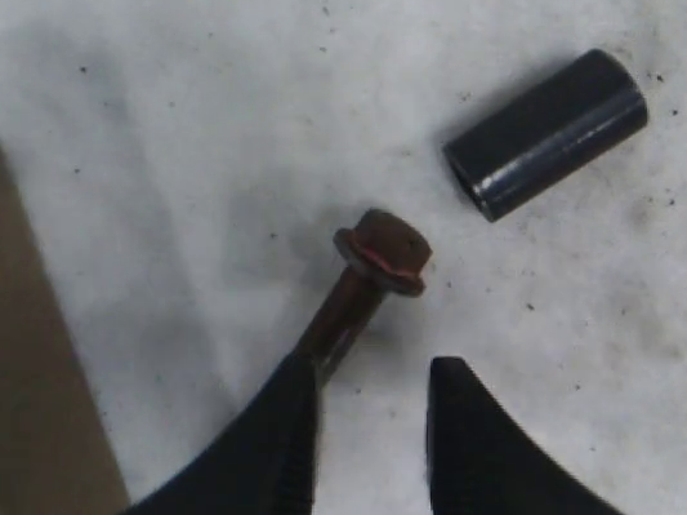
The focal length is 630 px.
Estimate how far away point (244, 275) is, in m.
0.137
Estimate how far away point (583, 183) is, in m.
0.132
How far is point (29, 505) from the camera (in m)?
0.110
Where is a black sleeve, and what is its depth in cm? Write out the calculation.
Pixel: (544, 133)
Edges: (522, 93), (572, 172)
Size in the image = sqrt((572 - 522)^2 + (172 - 93)^2) = 93 px
Actual size ≈ 1.7 cm
Distance = focal length * actual size / size in the image = 630 * 1.7 / 93 = 11.5 cm
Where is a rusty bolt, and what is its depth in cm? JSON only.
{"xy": [380, 261], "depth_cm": 11.9}
